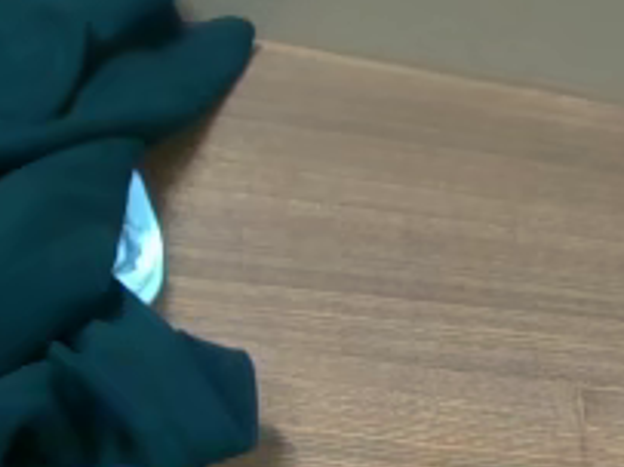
| measured depth of the point at [229, 391] | 12.5 inches |
| measured depth of the point at [176, 453] | 12.2 inches |
| measured depth of the point at [441, 124] | 21.8 inches |
| measured depth of the point at [241, 87] | 22.0 inches |
| measured depth of the point at [26, 413] | 11.7 inches |
